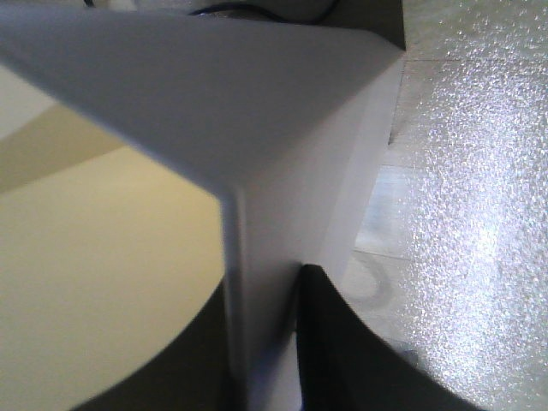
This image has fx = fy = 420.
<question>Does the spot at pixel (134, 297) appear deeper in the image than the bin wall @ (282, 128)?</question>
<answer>yes</answer>
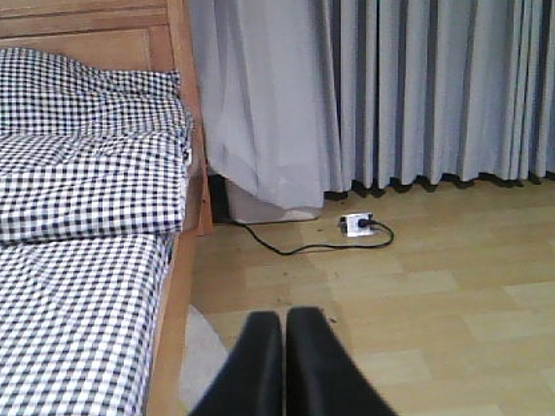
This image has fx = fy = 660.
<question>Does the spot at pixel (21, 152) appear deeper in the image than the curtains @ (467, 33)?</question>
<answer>no</answer>
